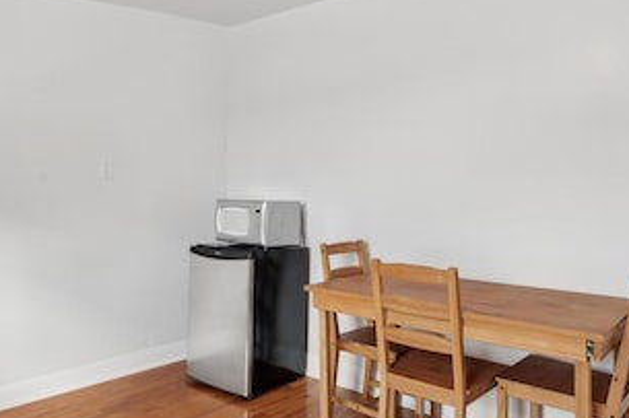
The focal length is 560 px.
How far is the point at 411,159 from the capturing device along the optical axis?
300 centimetres

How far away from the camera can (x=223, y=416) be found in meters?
2.90

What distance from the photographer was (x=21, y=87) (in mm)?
2943

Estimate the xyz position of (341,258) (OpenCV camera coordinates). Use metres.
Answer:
(0.15, 0.29, 3.31)

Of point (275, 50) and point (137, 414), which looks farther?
point (275, 50)

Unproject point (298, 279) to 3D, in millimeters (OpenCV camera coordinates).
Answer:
(-111, 420, 3395)

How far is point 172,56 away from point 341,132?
128 cm

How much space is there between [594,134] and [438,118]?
2.41 feet

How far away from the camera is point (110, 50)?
3323 mm

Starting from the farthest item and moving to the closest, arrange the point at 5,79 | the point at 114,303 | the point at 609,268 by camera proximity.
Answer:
1. the point at 114,303
2. the point at 5,79
3. the point at 609,268

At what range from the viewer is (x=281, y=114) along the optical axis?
364 centimetres

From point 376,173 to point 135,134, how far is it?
1538 mm

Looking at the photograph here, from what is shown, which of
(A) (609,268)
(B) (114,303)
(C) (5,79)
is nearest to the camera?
(A) (609,268)

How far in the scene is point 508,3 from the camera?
264 cm

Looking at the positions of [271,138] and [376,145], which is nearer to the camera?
[376,145]

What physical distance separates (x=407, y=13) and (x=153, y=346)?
2554 mm

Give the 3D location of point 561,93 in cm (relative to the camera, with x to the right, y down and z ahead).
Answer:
(107, -51, 251)

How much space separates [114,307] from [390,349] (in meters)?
1.78

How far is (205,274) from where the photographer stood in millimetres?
3310

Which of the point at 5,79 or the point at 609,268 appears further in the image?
the point at 5,79

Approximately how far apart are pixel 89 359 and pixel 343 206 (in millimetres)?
1762

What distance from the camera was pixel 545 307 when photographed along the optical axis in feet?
7.24

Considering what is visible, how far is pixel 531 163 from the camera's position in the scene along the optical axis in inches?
103
